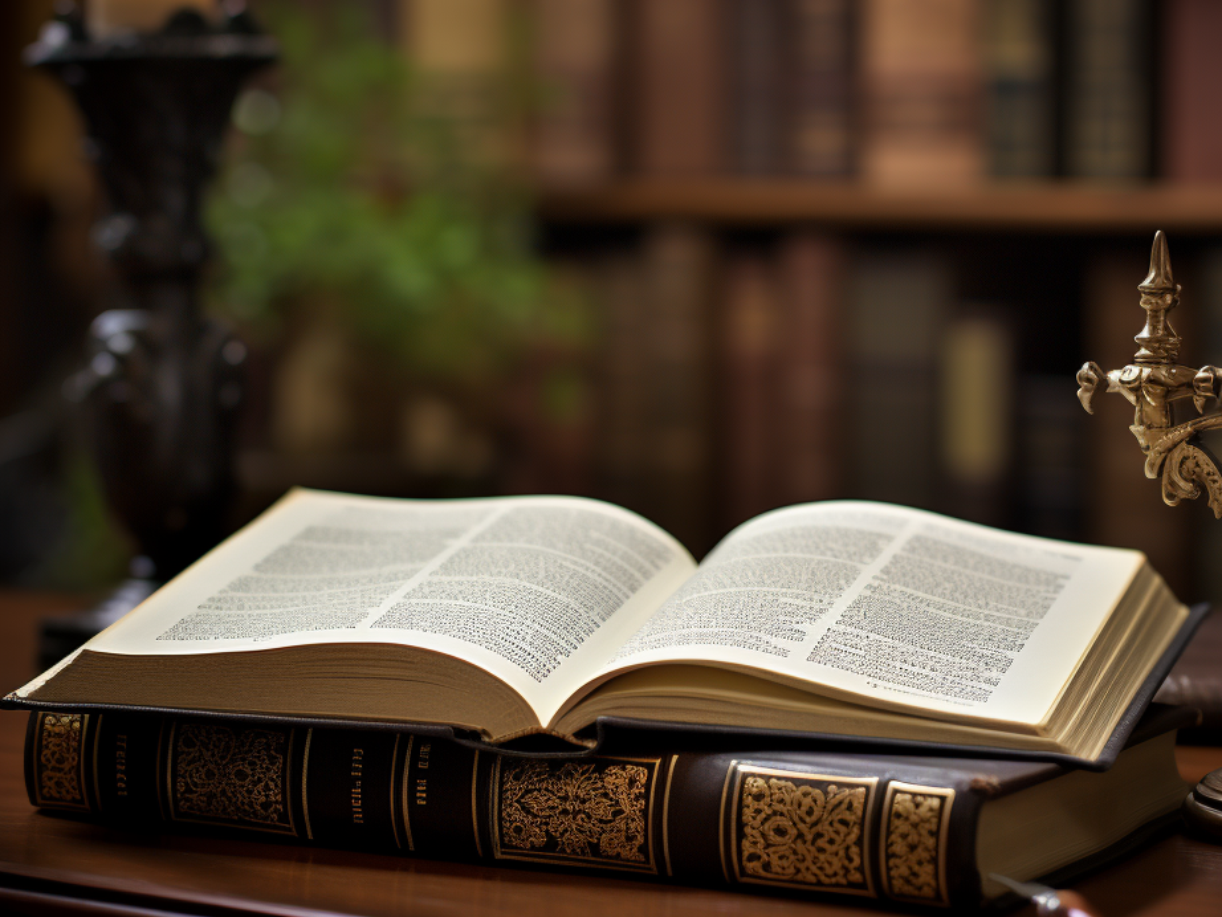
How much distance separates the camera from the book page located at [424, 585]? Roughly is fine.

74 cm.

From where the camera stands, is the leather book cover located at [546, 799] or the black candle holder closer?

The leather book cover.

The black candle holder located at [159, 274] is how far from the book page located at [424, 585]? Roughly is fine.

27 cm.

